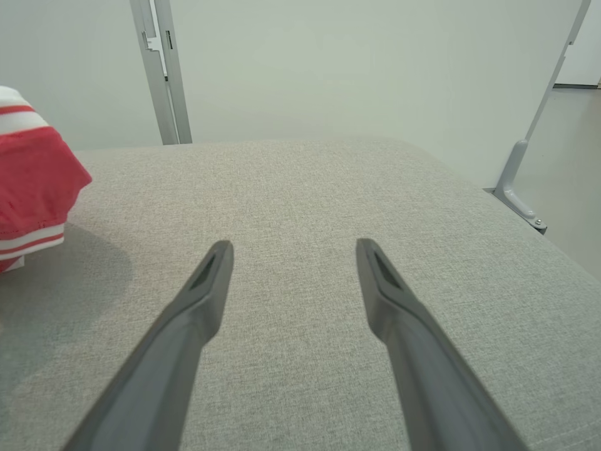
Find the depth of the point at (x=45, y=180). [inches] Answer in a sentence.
The point at (x=45, y=180) is at a depth of 7.6 inches.

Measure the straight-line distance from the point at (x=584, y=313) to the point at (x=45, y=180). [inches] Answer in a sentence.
The straight-line distance between the point at (x=584, y=313) and the point at (x=45, y=180) is 16.5 inches.

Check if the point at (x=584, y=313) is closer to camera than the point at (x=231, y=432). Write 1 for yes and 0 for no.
0

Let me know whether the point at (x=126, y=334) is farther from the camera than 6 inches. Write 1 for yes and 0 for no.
1

